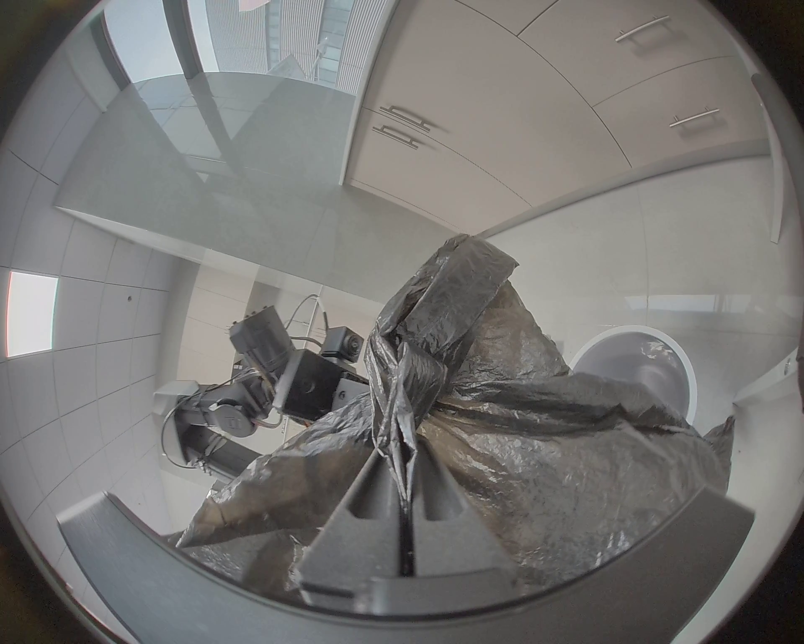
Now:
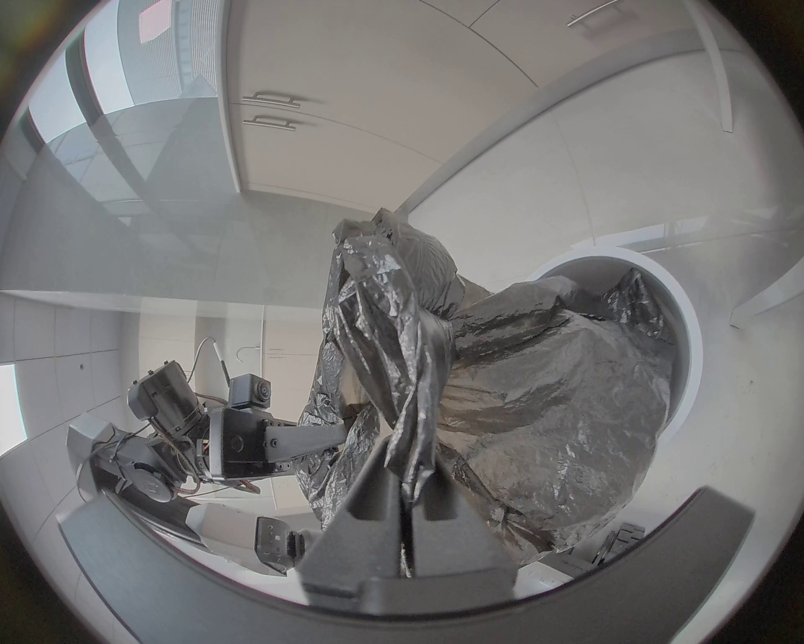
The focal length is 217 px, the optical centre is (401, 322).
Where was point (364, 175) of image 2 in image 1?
[460, 199]
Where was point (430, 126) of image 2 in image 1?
[533, 176]
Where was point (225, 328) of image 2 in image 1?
[278, 298]
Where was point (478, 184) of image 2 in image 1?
[559, 233]
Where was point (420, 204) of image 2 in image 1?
[498, 233]
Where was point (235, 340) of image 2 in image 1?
[284, 311]
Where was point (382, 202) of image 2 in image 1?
[467, 225]
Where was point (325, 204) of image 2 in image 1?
[416, 214]
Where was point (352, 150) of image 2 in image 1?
[459, 177]
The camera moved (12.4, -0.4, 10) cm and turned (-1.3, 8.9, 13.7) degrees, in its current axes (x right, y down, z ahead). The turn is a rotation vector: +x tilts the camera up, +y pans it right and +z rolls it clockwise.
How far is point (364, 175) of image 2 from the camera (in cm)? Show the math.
Same point in image 1: (460, 199)
Lens distortion: too large to triangulate
Depth by eye ≈ 67.9 cm
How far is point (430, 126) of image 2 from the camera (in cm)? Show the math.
Same point in image 1: (533, 176)
Lens distortion: too large to triangulate
Depth by eye ≈ 46.6 cm
